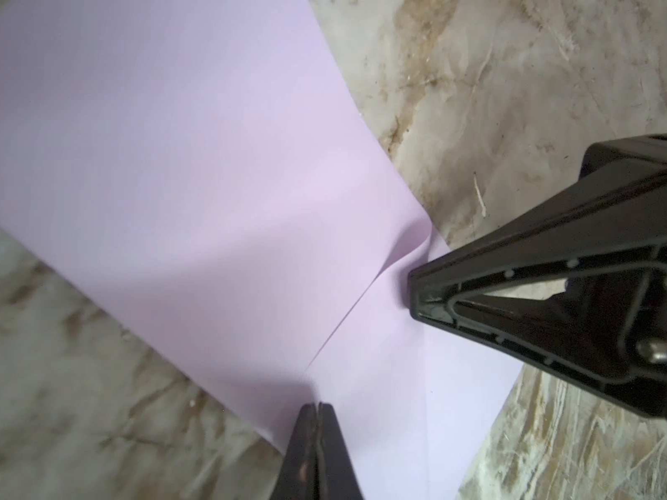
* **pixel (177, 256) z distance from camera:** 0.078 metres
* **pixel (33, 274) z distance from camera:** 0.065 metres
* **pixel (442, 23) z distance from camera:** 0.127 metres
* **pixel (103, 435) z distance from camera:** 0.070 metres
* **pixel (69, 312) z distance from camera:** 0.067 metres
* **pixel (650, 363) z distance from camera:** 0.085 metres
